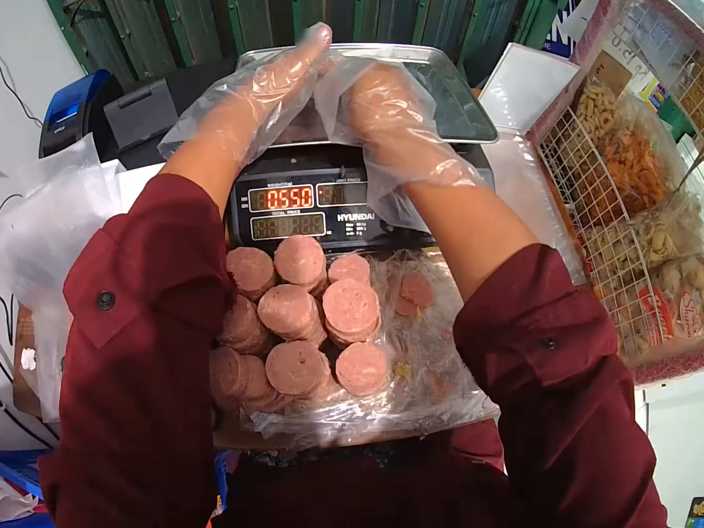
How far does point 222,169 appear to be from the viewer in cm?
20.7

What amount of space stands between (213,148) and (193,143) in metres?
0.018

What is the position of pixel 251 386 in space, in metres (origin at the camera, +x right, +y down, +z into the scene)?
(-0.081, 0.100, 0.233)

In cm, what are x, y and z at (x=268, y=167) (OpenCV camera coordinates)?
(-9.2, -11.0, 33.2)

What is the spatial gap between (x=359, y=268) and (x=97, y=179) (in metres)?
0.261

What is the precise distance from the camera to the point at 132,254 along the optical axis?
14.4 cm

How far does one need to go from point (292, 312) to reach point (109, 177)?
23.9 centimetres

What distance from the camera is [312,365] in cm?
23.0

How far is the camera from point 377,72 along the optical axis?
246 millimetres

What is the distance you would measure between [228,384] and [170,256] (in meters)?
0.120

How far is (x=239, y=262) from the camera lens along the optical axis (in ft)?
0.844

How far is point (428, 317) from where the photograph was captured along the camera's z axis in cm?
36.1

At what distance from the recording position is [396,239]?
37.8 centimetres

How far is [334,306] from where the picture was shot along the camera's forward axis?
9.86 inches

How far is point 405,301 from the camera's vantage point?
0.363 meters

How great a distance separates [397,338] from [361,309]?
0.122 m

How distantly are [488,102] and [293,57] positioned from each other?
45.2 cm

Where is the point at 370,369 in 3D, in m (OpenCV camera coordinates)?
(0.017, 0.089, 0.256)
